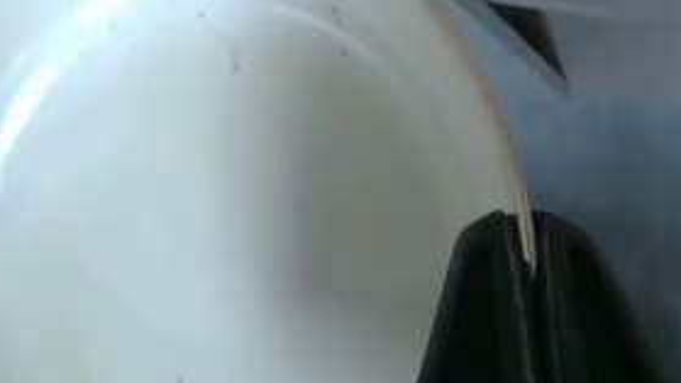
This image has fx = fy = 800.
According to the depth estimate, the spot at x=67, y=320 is 20.7 centimetres from the camera.
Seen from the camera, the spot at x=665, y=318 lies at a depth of 88.3 centimetres.
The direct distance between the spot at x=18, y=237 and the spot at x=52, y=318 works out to 2.3 centimetres.
